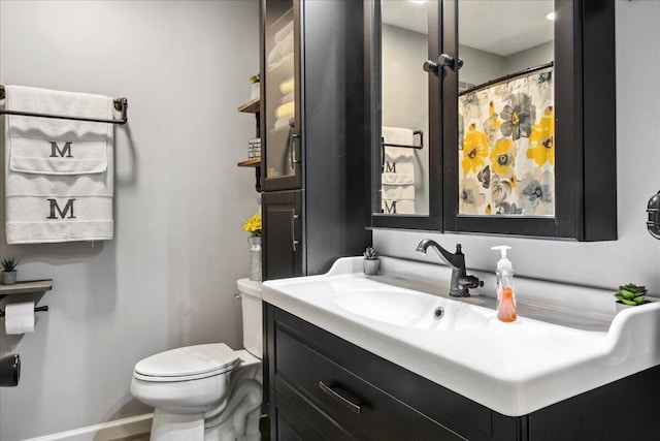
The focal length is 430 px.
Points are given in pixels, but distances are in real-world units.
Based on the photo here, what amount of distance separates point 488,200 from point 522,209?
0.11 metres

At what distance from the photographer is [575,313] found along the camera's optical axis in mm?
1015

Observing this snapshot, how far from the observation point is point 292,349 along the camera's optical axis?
4.39 feet

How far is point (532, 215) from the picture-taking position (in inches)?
40.9

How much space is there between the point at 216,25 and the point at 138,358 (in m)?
1.87

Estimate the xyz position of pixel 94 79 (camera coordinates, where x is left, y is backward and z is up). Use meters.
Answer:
(1.17, -2.15, 0.70)

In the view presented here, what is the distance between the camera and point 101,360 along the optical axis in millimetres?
2172

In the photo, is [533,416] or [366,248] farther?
[366,248]

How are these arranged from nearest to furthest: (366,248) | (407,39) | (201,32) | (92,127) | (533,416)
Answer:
(533,416)
(407,39)
(366,248)
(92,127)
(201,32)

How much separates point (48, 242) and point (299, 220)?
46.8 inches

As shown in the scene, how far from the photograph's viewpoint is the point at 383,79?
155 cm

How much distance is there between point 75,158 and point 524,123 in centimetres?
190

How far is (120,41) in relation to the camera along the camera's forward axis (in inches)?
87.0

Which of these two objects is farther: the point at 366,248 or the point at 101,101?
the point at 101,101

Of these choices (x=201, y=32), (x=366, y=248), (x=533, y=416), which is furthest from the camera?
(x=201, y=32)

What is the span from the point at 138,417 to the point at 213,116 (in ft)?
5.43

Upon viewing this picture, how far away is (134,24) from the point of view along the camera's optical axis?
224 cm

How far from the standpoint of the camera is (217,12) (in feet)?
8.07

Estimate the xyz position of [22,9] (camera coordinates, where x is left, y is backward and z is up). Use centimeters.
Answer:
(142, -200, 97)

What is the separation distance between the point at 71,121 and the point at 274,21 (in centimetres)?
106

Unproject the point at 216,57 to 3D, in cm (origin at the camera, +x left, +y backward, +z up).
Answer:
(65, -246, 92)

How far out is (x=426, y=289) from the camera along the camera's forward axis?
1339 mm
